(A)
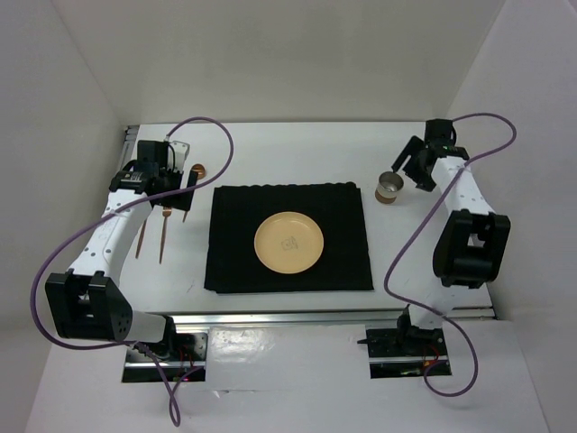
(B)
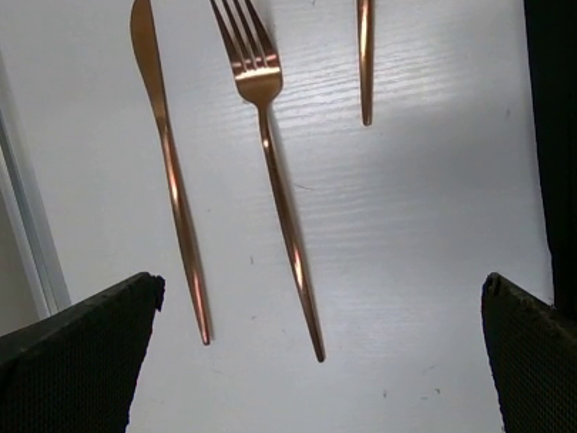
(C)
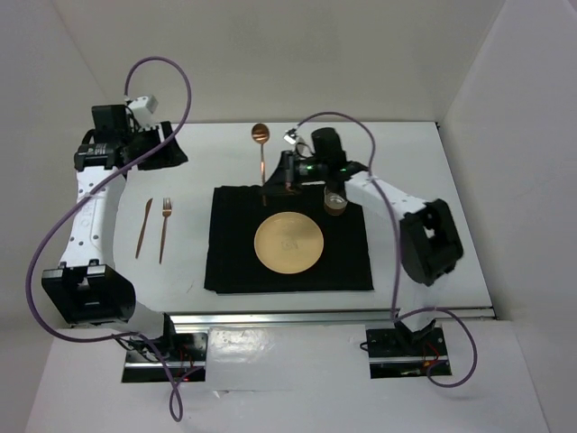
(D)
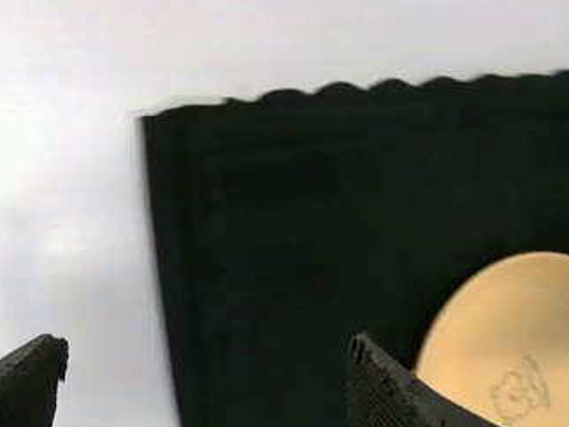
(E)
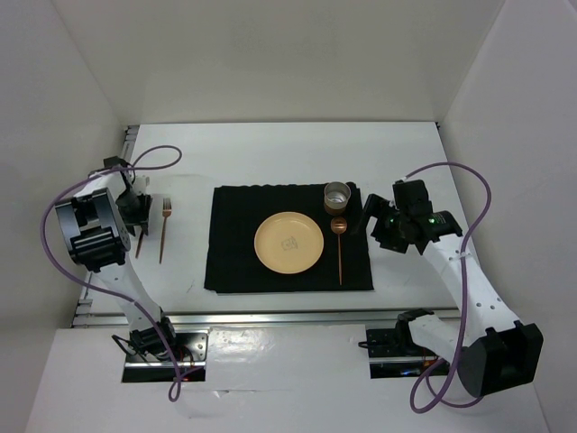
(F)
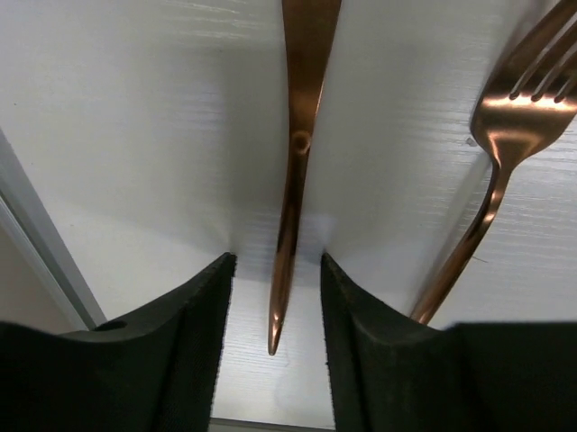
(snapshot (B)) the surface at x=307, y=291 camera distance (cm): 32.9
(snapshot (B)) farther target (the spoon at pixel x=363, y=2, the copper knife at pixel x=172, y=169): copper knife
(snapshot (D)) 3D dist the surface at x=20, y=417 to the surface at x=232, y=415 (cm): 30.6
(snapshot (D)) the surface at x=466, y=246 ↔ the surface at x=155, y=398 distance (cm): 23.0
